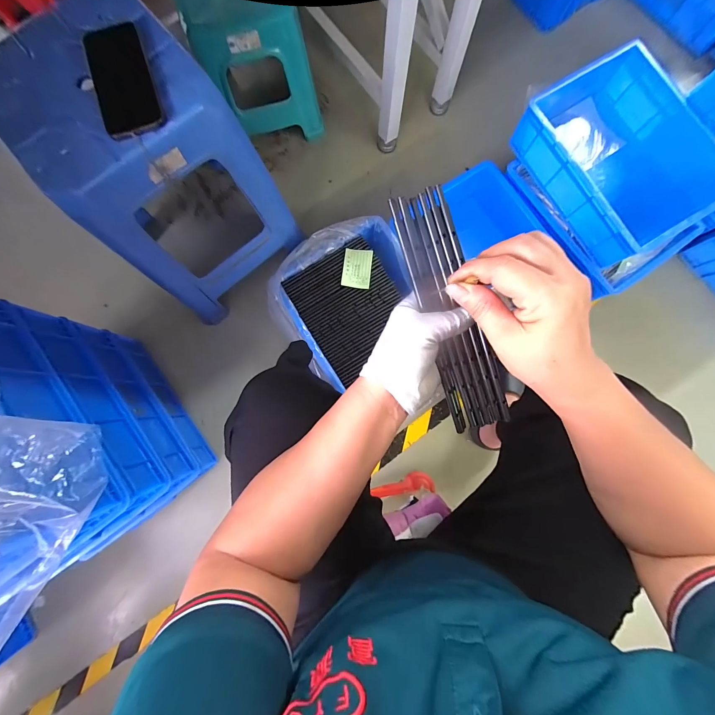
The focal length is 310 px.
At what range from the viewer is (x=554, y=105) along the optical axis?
2.440ft

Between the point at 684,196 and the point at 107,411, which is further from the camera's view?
the point at 684,196

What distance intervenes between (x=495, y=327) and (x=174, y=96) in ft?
1.675

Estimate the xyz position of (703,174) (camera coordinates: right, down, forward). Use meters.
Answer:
(0.785, -0.415, 0.690)

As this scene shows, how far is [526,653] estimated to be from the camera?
0.191m

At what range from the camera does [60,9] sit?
42.4 cm

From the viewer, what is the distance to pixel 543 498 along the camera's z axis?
1.250ft

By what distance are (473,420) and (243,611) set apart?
0.244 m

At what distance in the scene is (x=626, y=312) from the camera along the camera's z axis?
3.043ft

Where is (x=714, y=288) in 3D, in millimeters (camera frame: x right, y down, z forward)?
(938, -180, 798)

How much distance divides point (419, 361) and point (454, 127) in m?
0.949

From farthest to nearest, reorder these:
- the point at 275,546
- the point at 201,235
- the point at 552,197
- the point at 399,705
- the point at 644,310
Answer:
1. the point at 644,310
2. the point at 201,235
3. the point at 552,197
4. the point at 275,546
5. the point at 399,705

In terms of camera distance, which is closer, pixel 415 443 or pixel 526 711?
pixel 526 711

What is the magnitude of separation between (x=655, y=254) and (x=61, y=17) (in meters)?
1.158

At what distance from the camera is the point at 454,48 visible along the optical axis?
738 mm

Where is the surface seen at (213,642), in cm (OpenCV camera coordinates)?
(-9.0, 17.8, 19.2)

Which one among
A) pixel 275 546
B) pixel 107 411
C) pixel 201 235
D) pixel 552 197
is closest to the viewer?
pixel 275 546

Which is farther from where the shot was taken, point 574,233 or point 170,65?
point 574,233

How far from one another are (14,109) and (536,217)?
95.4 centimetres

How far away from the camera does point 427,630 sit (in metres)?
0.206

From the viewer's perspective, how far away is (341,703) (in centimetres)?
15.5

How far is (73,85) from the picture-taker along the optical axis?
0.418 meters

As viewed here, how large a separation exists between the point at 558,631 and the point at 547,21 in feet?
5.045
